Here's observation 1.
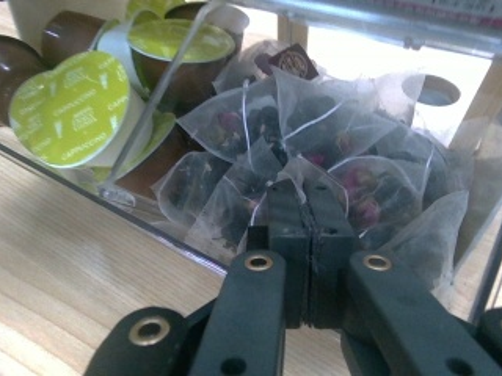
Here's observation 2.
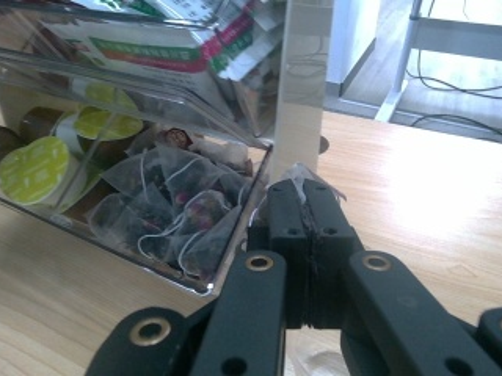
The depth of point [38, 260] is 30.2 cm.
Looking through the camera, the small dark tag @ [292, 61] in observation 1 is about 16.9 cm away.
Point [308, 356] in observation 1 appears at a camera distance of 16.0 cm.
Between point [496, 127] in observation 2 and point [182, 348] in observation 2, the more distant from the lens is point [496, 127] in observation 2.
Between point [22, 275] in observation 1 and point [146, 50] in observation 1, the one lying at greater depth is point [22, 275] in observation 1.
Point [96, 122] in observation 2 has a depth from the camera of 28.4 cm.
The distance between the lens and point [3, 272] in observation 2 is 29.6 cm.
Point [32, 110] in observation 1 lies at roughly 15.6 cm from the camera.
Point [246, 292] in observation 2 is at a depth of 6.3 cm.
